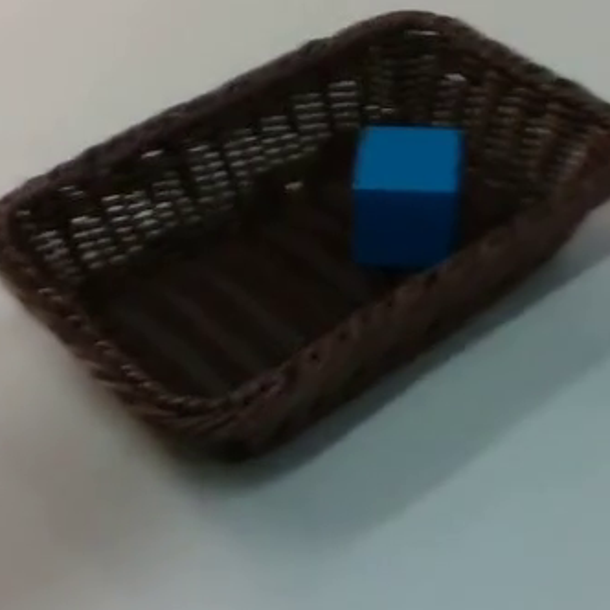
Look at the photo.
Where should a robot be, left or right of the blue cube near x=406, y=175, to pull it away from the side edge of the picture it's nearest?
left

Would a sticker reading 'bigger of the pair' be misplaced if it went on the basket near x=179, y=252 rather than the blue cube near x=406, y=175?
no

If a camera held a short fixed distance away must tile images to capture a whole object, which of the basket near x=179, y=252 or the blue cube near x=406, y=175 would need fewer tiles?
the blue cube

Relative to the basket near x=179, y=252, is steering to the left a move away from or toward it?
toward

